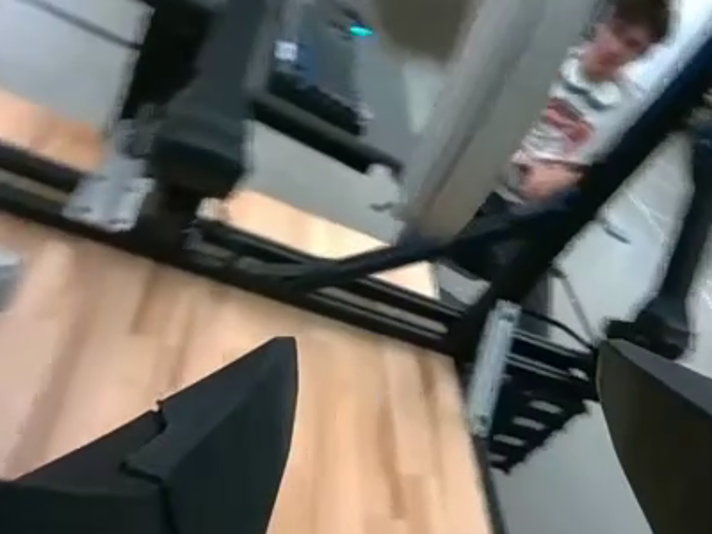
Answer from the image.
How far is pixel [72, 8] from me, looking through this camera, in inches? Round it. 96in
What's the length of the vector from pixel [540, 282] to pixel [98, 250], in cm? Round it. 45cm
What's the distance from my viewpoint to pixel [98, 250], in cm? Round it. 56cm
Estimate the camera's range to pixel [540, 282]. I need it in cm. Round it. 63cm
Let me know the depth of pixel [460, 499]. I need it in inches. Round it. 22in
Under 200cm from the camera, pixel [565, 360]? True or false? True
